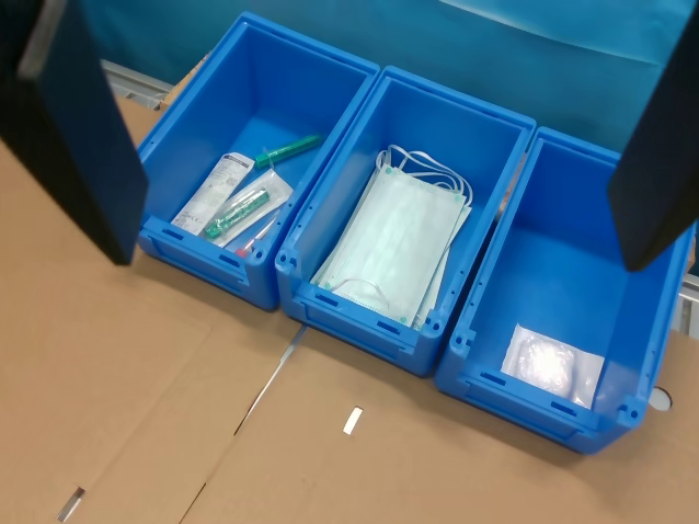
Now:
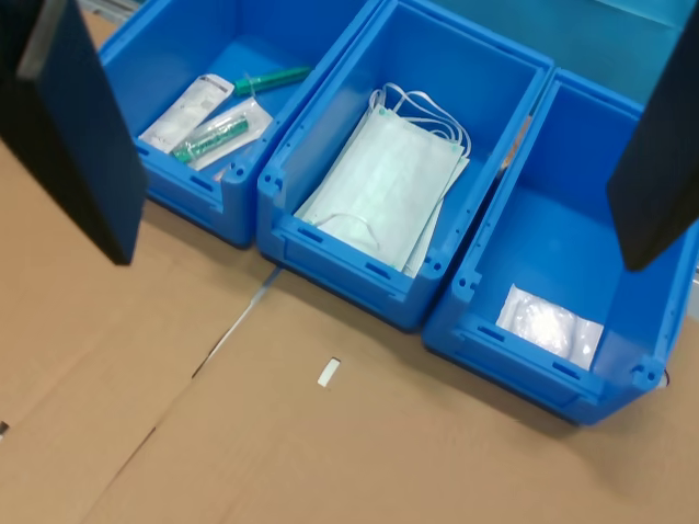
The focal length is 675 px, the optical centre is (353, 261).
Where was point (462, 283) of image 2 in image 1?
[459, 341]
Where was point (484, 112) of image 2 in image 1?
[481, 165]
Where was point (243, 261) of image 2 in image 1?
[272, 322]
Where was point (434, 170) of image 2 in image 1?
[439, 221]
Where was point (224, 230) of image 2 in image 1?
[252, 298]
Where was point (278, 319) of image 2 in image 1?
[306, 374]
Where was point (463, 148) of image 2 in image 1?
[466, 197]
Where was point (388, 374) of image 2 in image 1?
[406, 417]
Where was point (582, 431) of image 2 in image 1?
[587, 458]
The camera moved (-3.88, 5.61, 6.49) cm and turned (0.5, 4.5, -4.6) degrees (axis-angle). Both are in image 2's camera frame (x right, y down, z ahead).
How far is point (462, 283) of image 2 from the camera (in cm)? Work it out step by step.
Same point in image 1: (459, 341)
Lens distortion: small
Without the rotation = (459, 341) rotated by (-0.5, -4.5, 4.6) degrees = (398, 352)
Disparity in y = 352 − 283 = 69 px
Pixels from centre = 352 − 261 = 91 px
Depth = (focal length × move down − pixels from centre × move ahead) / disparity = (675 × 5.61 − 91 × 6.49) / 69 = (3786.75 − 590.59) / 69 = 3196.16 / 69 = 46.3 cm
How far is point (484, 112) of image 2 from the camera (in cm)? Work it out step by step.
Same point in image 1: (481, 165)
Lens distortion: small
Without the rotation = (481, 165) rotated by (-0.5, -4.5, 4.6) degrees = (434, 180)
Disparity in y = 180 − 112 = 68 px
Pixels from centre = 180 − 261 = -81 px
Depth = (focal length × move down − pixels from centre × move ahead) / disparity = (675 × 5.61 − (-81) × 6.49) / 68 = (3786.75 − (-525.69)) / 68 = 4312.44 / 68 = 63.4 cm
